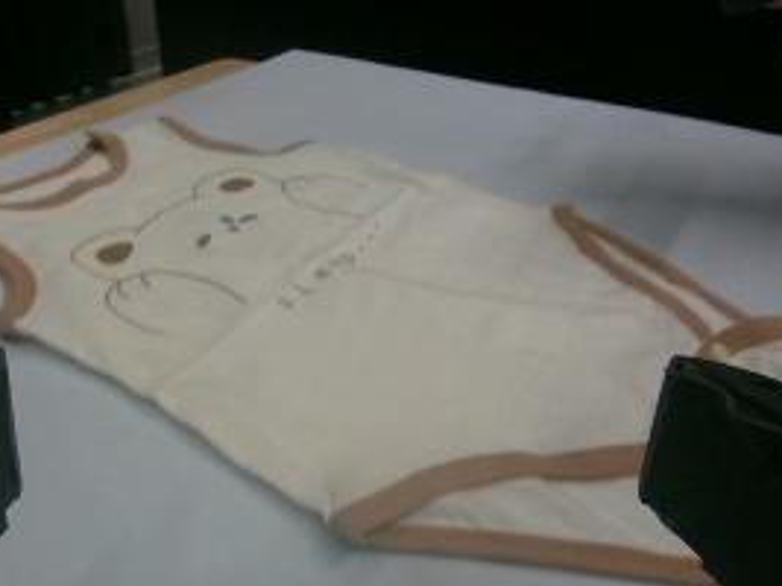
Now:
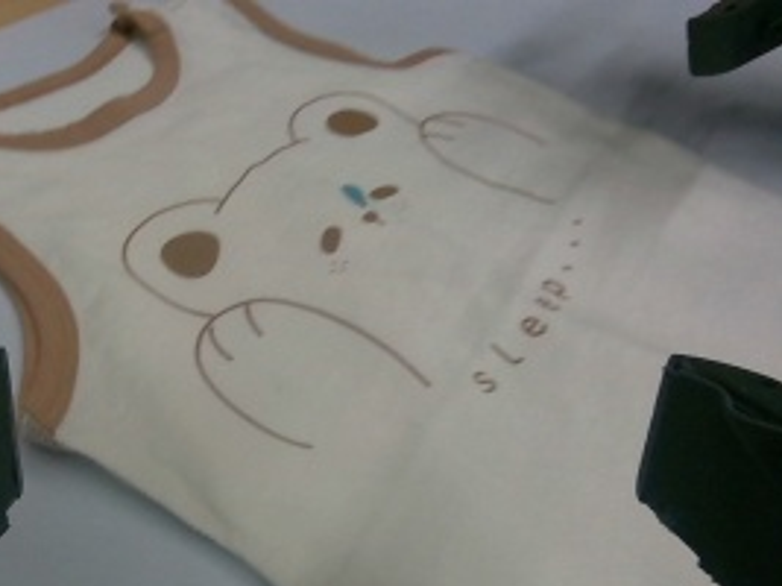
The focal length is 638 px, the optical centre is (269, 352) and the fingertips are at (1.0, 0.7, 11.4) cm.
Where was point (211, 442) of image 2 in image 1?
[106, 331]
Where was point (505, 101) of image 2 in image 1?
[345, 166]
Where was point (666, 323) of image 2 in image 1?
[419, 270]
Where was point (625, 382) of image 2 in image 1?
[378, 297]
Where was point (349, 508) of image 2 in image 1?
[183, 357]
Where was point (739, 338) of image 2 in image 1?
[471, 276]
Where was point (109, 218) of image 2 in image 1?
[67, 239]
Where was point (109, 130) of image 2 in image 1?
[75, 197]
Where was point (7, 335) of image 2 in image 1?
out of view
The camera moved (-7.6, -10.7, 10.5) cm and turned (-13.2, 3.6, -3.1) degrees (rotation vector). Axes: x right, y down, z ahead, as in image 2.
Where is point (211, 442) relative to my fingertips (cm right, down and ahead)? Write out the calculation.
In image 1: (106, 331)
Lens distortion: small
With the camera's turn undone = (106, 331) rotated by (13.2, -3.6, 3.1) degrees = (61, 168)
Shift in y = 168 − 442 = -274 px
Pixels from centre = 168 − 352 = -184 px
Depth = (focal length × move down − pixels from centre × move ahead) / shift = (638 × (-10.7) − (-184) × 10.5) / (-274) = (-6826.6 − (-1932)) / (-274) = -4894.6 / (-274) = 17.9 cm
Right of the camera = (x − centre x) × depth / focal length = (211 − 269) × 17.9 / 638 = -1.6 cm
Down from the camera = (y − centre y) × depth / focal length = (442 − 352) × 17.9 / 638 = 2.5 cm
From the fingertips = (right, down, depth) − fingertips = (-1.6, 2.5, 17.9) − (1.0, 0.7, 11.4) = (-2.6, 1.8, 6.5) cm
Would closing now pinch that exact spot? no
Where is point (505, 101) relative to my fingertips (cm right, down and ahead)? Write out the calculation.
In image 1: (345, 166)
Lens distortion: small
With the camera's turn undone = (345, 166) rotated by (13.2, -3.6, 3.1) degrees = (325, -2)
Shift in x = 325 − 505 = -180 px
Pixels from centre = 325 − 269 = 56 px
Depth = (focal length × move right − pixels from centre × move ahead) / shift = (638 × (-7.6) − 56 × 10.5) / (-180) = (-4848.8 − 588) / (-180) = -5436.8 / (-180) = 30.2 cm
Right of the camera = (x − centre x) × depth / focal length = (505 − 269) × 30.2 / 638 = 11.2 cm
Down from the camera = (y − centre y) × depth / focal length = (101 − 352) × 30.2 / 638 = -11.9 cm
From the fingertips = (right, down, depth) − fingertips = (11.2, -11.9, 30.2) − (1.0, 0.7, 11.4) = (10.2, -12.6, 18.8) cm
Would closing now pinch that exact spot? no
